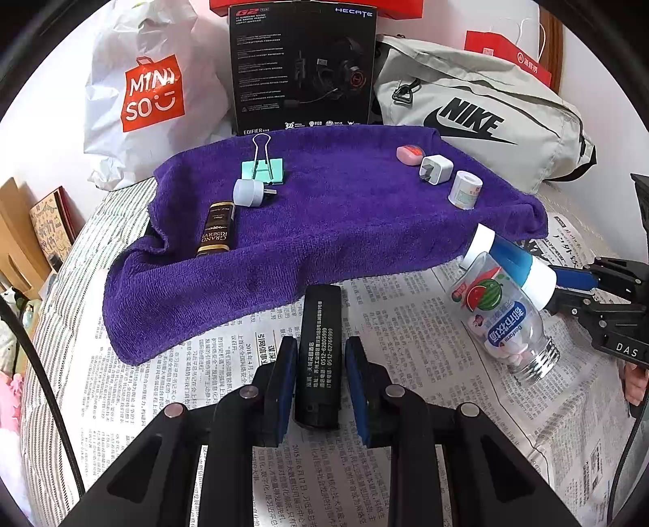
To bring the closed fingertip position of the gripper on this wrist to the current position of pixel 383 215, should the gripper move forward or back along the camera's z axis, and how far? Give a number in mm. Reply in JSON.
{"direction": "forward", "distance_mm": 63}

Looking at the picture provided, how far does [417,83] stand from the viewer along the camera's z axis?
0.906 feet

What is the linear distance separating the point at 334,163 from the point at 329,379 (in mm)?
231

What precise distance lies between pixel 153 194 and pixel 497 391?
1.210 feet

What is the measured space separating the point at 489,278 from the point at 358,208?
119mm

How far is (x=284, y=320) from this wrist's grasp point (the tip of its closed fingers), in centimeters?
2.5

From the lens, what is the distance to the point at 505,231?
16.9cm

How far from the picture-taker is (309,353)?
0.114m

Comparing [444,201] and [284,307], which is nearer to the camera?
[284,307]

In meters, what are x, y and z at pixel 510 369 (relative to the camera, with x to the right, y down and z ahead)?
(0.111, 0.051, 0.108)

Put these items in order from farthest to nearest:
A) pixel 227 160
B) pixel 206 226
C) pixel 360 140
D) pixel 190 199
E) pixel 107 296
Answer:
pixel 360 140, pixel 227 160, pixel 190 199, pixel 206 226, pixel 107 296

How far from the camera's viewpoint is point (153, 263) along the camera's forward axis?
12.3 centimetres

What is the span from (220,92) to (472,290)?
37.4 cm

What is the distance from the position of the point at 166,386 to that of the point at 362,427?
0.342ft

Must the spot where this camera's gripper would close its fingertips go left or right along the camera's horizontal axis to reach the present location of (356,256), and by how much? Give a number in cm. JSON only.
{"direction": "right", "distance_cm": 2.0}

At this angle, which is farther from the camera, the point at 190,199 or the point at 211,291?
the point at 190,199

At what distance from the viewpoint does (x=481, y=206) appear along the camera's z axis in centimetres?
21.6

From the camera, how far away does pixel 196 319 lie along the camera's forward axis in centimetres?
12.4

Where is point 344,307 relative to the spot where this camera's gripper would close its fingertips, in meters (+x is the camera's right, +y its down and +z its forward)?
(0.014, -0.020, 0.013)

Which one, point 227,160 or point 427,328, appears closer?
point 427,328

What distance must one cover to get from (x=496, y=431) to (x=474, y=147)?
1.230 feet

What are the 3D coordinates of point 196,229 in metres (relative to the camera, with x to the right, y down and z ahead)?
(-0.102, -0.043, 0.182)

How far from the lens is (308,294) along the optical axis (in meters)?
0.136

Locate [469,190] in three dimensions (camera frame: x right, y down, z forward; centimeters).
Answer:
(13.9, -8.6, 19.3)

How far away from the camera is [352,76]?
274 millimetres

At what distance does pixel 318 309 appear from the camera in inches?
5.10

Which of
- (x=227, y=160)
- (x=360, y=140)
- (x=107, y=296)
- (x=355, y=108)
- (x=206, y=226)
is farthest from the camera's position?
(x=355, y=108)
